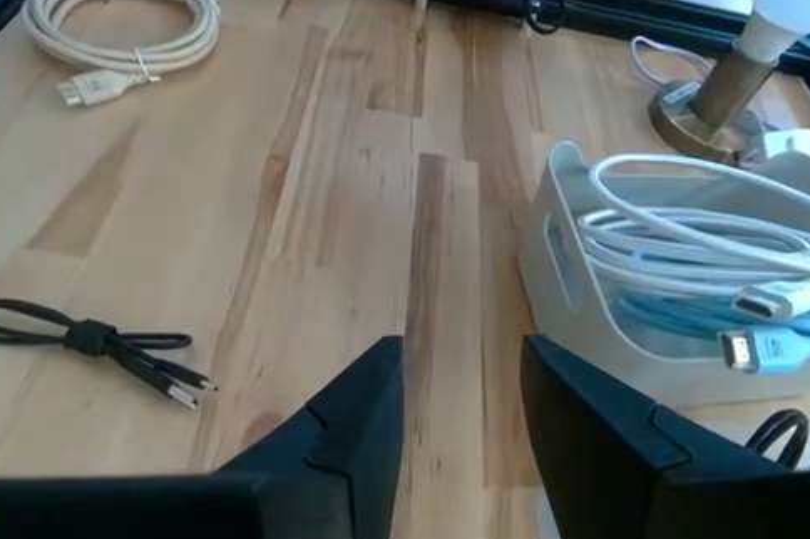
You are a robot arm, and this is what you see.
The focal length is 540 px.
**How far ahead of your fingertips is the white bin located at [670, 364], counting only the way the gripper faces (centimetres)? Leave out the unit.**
10.4

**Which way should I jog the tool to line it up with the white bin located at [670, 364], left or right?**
right

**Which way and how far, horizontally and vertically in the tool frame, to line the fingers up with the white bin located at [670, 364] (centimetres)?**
9.5 right, 6.4 down

